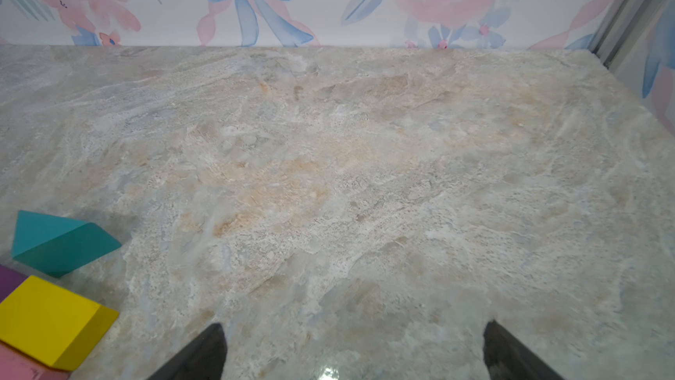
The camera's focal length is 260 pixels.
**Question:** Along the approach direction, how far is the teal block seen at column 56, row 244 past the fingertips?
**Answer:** Roughly 7 centimeters.

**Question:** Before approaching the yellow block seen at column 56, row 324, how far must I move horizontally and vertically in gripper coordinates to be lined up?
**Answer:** 17 centimeters left, then 4 centimeters down.

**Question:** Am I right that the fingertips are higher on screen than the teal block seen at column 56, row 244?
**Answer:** No.

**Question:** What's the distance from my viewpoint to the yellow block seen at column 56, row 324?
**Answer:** Roughly 14 centimeters.

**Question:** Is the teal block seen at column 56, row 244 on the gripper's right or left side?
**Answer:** Left.

